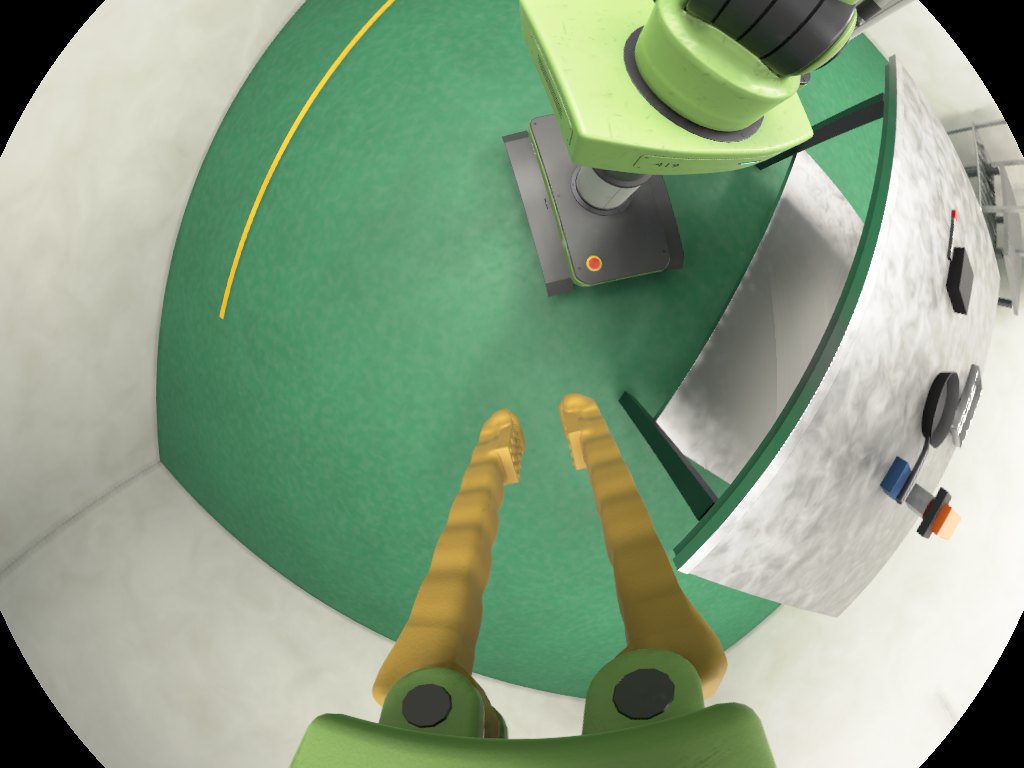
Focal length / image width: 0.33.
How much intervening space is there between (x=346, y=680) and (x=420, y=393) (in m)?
2.06

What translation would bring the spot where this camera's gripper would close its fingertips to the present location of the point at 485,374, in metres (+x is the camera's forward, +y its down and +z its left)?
(1.142, -0.059, 0.119)

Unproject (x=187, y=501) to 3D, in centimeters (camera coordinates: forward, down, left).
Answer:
(170.5, 95.1, 262.7)

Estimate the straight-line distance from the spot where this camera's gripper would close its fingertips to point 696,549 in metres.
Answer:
0.47

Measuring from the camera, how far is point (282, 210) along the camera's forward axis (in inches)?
46.26

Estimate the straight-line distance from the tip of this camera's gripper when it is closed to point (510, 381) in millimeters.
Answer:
1143

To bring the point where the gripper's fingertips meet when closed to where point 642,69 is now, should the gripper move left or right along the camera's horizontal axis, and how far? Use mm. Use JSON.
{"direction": "right", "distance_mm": 136}

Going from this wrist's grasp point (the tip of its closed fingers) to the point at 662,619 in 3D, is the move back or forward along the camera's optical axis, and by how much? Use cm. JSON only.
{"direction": "back", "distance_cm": 12.5}

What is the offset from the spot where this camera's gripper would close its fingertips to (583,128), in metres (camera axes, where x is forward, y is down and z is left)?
(0.122, -0.305, -0.064)

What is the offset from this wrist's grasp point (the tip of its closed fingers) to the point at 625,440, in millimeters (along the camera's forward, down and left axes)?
(1174, 215, -460)

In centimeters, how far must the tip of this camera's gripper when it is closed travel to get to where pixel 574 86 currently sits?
38.3

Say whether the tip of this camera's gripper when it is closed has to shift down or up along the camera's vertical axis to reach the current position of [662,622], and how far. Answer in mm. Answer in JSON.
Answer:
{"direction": "down", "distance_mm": 21}

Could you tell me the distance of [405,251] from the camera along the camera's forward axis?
1206 mm

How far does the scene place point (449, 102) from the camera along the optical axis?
102.1 centimetres

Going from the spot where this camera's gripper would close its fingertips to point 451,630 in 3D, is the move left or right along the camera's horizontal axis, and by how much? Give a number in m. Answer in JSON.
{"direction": "left", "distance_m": 0.028}

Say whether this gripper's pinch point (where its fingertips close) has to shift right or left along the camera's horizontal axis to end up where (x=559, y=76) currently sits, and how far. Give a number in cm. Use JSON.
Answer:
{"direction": "right", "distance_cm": 4.0}

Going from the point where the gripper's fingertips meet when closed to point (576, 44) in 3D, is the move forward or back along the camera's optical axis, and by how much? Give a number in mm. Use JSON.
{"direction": "forward", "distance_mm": 84}

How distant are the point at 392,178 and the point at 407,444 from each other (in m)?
1.13

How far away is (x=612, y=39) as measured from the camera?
0.25 metres

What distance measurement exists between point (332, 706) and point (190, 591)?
3.970ft
